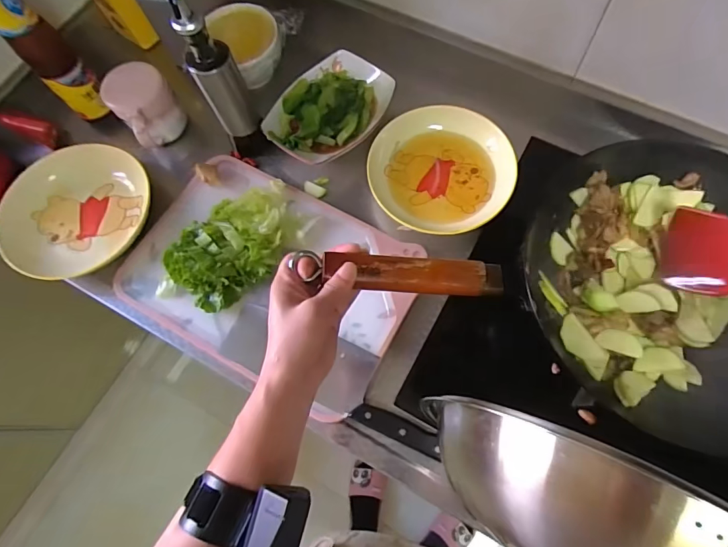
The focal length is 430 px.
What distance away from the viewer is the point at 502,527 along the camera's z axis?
29.9 cm

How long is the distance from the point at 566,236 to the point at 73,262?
66.3 cm

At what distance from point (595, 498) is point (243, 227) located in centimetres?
48.1

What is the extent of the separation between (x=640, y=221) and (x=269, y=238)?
0.451 m

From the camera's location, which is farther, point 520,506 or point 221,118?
point 221,118

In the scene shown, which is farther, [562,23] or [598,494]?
[562,23]

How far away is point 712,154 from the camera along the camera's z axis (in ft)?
1.535

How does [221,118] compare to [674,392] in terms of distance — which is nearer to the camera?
[674,392]

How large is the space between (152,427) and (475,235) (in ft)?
4.665

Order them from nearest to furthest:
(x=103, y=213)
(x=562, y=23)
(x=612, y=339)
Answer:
(x=612, y=339) < (x=562, y=23) < (x=103, y=213)

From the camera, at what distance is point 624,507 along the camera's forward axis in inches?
10.78

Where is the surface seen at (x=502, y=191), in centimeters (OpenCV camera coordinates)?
(19.0, -11.2, 57.8)

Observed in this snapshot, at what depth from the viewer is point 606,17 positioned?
507 millimetres

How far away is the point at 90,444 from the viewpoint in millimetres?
1366

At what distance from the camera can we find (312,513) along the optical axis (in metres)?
1.105

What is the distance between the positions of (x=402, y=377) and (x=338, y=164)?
31.7 cm

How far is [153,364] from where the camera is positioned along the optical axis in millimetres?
1439

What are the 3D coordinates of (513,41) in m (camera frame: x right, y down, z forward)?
(0.212, -0.327, 0.593)

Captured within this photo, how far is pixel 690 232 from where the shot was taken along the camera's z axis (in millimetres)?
416

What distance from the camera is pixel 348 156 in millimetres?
634

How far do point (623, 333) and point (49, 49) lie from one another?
29.74 inches

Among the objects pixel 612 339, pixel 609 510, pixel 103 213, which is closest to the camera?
pixel 609 510

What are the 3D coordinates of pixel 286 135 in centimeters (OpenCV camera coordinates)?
(-10.7, -19.4, 61.7)
